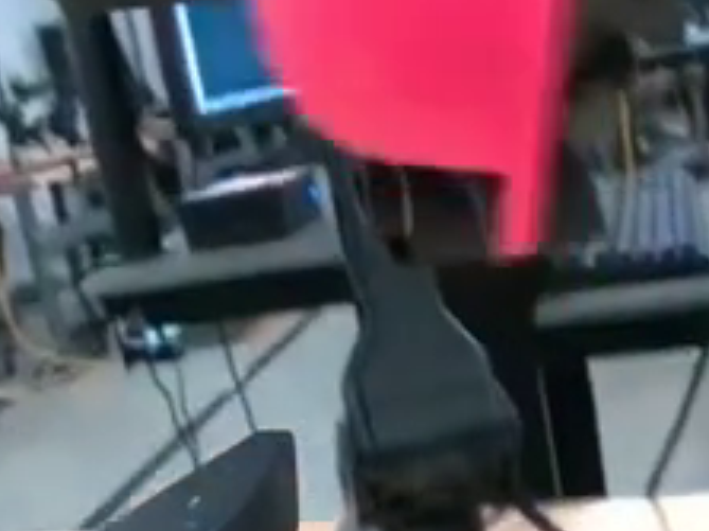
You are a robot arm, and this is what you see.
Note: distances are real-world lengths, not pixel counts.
the spot at pixel <100, 405> ↔ the spot at pixel <542, 379> distance ... 341.8cm
the spot at pixel <17, 434> z distance from camera ... 394.5cm
the spot at pixel <27, 395> to the spot at pixel <542, 379> depth separation ... 356.6cm
range the spot at pixel <621, 220> to the spot at pixel <465, 472> ... 61.4cm
